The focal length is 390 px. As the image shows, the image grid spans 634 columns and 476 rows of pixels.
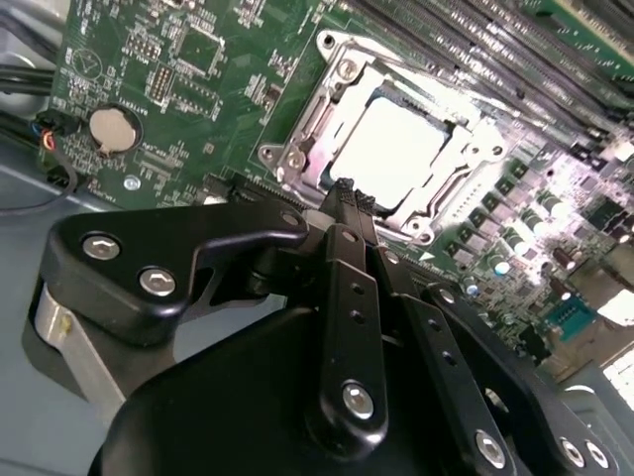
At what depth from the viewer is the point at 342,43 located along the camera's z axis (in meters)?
0.16

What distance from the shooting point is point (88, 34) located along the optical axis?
0.16 m

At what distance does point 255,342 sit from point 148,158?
145 mm

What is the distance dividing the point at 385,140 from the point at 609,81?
0.326 feet

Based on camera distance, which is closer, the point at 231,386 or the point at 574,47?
the point at 231,386

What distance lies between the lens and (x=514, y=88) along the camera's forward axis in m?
0.17

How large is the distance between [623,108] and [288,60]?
0.15 meters

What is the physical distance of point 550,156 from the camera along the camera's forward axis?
0.619 feet

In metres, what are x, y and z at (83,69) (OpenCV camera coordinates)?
(-0.100, -0.071, 0.167)

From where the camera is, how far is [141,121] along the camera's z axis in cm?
17.9

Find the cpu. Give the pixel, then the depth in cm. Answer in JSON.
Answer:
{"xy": [400, 150], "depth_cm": 17.8}

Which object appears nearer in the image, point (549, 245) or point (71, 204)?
point (71, 204)

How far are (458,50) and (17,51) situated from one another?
7.73 inches

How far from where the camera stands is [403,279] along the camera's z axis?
0.12m

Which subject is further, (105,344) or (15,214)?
(15,214)

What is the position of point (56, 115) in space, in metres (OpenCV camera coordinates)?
(-0.113, -0.053, 0.170)

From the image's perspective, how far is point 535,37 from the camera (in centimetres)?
15.9

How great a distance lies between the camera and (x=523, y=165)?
0.19m
